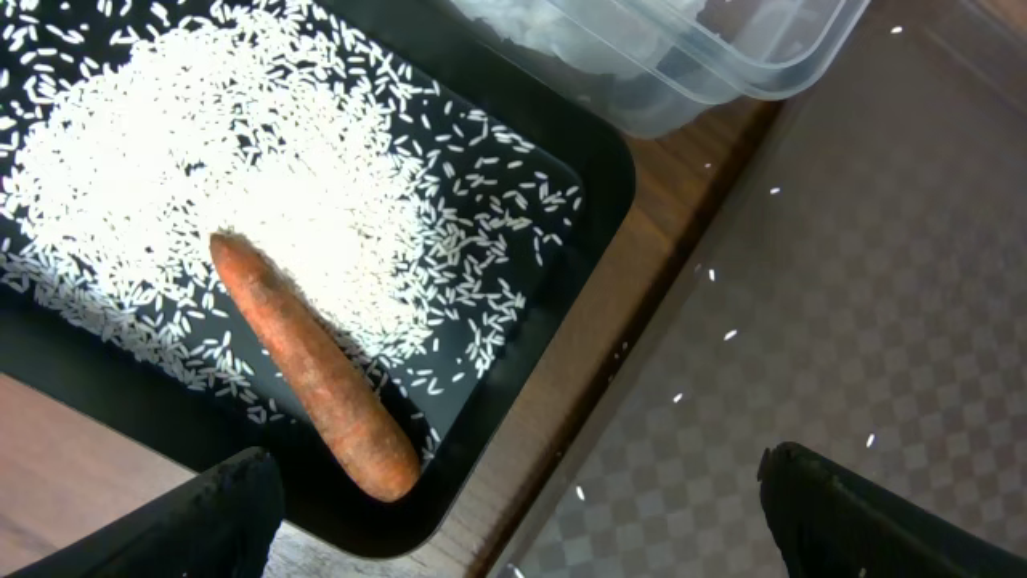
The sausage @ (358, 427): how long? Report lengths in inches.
5.2 in
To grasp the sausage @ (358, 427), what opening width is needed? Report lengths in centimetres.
2.2 cm
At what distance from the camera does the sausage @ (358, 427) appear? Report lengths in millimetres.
202 mm
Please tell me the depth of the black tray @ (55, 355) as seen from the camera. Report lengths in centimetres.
19.8 cm
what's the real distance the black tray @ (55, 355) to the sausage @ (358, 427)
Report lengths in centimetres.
12.0 cm
